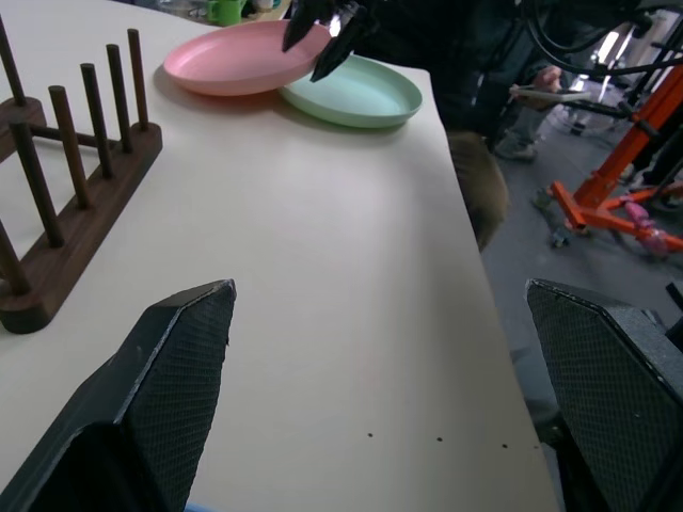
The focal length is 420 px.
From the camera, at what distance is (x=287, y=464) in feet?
0.640

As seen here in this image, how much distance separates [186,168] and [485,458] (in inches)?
12.17

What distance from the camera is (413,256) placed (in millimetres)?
330

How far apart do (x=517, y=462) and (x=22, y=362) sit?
0.258 m

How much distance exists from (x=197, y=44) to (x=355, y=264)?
39.7 centimetres

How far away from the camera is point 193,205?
0.323 m

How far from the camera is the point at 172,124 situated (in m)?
0.405

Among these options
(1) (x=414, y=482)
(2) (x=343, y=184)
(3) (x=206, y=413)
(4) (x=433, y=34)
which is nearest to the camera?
(3) (x=206, y=413)

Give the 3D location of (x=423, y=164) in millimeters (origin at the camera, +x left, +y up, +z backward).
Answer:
(-86, 100, -446)

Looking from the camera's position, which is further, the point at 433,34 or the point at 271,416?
the point at 433,34

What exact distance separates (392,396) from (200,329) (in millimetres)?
174

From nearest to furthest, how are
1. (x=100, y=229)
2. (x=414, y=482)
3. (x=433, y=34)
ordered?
(x=414, y=482) → (x=100, y=229) → (x=433, y=34)

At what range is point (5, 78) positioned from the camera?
40.3 centimetres

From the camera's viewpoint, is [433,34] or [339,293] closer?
[339,293]

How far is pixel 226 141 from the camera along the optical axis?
400mm

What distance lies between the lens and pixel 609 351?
0.237ft

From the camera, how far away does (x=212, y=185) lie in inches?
13.68

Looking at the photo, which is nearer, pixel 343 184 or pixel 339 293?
pixel 339 293

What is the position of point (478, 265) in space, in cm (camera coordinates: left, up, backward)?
(-11.0, -0.5, -33.9)

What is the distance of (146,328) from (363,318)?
20.7cm

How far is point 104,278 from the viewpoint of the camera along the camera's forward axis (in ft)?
0.838

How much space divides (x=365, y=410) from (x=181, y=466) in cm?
16.5

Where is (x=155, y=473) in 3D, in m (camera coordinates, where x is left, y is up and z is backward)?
(0.028, -0.032, -0.063)
